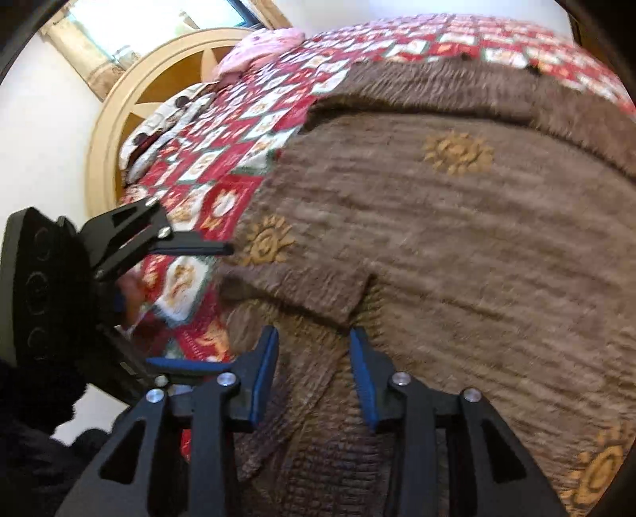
The spot at [301, 222] or the spot at [363, 74]: which one is nearer the camera?
the spot at [301, 222]
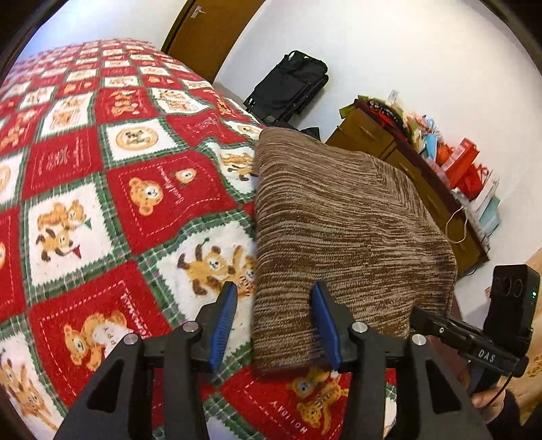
The spot at [172, 298] or the spot at [168, 101]: which one is nearer the camera?
the spot at [172, 298]
